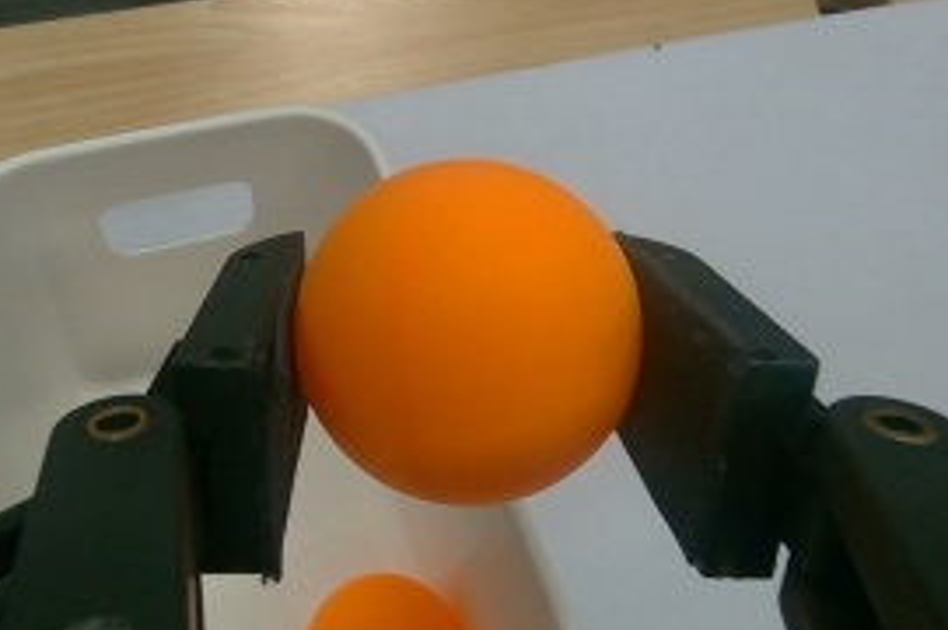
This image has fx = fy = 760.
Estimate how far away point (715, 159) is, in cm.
32.3
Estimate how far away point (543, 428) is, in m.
0.082
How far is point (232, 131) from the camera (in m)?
0.186
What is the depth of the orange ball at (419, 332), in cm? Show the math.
True span ~ 4.0 cm
Opposite edges: (295, 332), (638, 332)
Span in pixels = 638 - 295 = 343 px
Depth = focal length * true span / span in pixels = 760 * 4.0 / 343 = 8.9 cm
